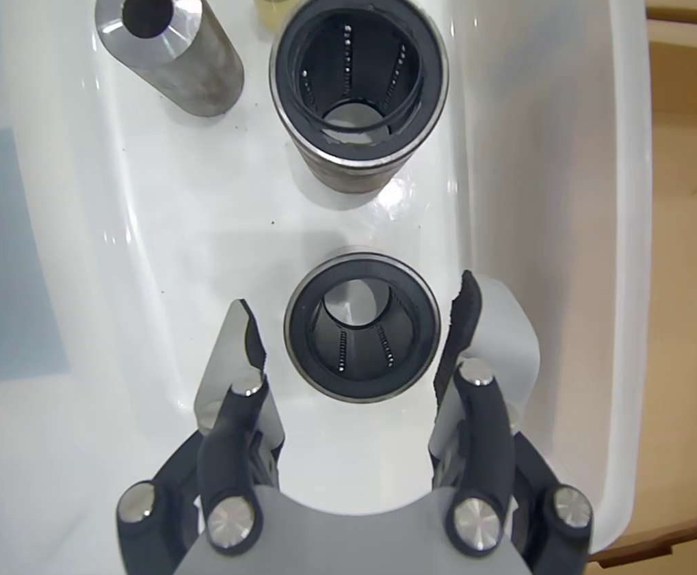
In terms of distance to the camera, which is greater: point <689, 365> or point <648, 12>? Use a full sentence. From the camera's viewpoint, the farther of point <689, 365> and point <648, 12> is point <689, 365>.
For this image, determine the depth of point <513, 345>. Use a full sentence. In this image, the depth of point <513, 345> is roughly 88 millimetres.
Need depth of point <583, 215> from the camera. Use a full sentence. The depth at point <583, 215> is 87 millimetres.
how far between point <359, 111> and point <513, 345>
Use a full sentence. The distance separating point <359, 111> and point <513, 345> is roughly 130 millimetres.
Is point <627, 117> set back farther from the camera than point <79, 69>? No.
